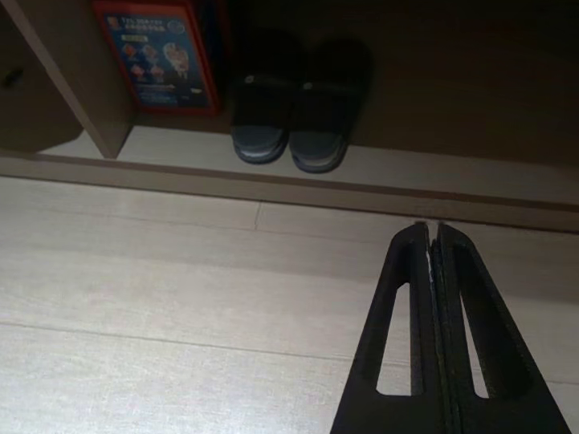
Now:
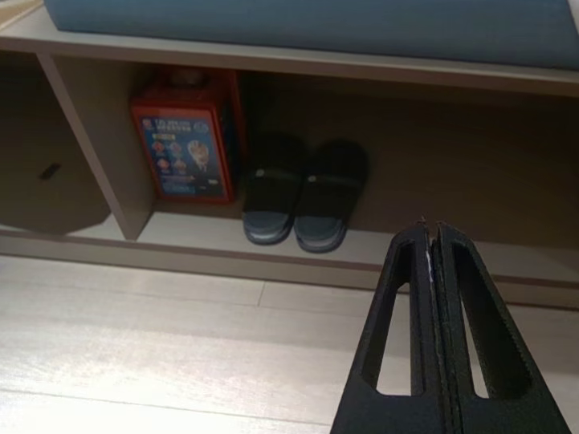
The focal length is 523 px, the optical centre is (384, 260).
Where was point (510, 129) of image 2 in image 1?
[534, 23]
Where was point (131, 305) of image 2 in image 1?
[117, 229]
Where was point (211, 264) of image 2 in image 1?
[201, 184]
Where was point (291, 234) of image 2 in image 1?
[286, 152]
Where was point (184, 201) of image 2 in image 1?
[165, 113]
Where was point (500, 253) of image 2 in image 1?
[518, 174]
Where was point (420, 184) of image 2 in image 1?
[430, 90]
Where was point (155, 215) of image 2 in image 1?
[134, 129]
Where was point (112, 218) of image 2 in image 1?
[85, 134]
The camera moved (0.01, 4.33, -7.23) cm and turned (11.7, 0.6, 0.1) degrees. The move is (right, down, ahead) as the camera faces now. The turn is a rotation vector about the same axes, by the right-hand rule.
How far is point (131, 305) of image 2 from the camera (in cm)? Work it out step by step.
Same point in image 1: (117, 229)
Lens distortion: small
Without the rotation = (117, 229) rotated by (-11.7, -0.6, -0.1) degrees = (108, 337)
Shift in y = 337 - 305 = 32 px
Pixels from centre = 337 - 260 = 77 px
Depth = (focal length * move down - pixels from centre * move ahead) / shift = (523 * 4.33 - 77 * (-7.23)) / 32 = (2264.59 - (-556.71)) / 32 = 2821.3 / 32 = 88.2 cm
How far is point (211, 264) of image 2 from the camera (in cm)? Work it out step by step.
Same point in image 1: (201, 184)
Lens distortion: small
Without the rotation = (201, 184) rotated by (-11.7, -0.6, -0.1) degrees = (196, 292)
Shift in y = 292 - 264 = 28 px
Pixels from centre = 292 - 260 = 32 px
Depth = (focal length * move down - pixels from centre * move ahead) / shift = (523 * 4.33 - 32 * (-7.23)) / 28 = (2264.59 - (-231.36)) / 28 = 2495.95 / 28 = 89.1 cm
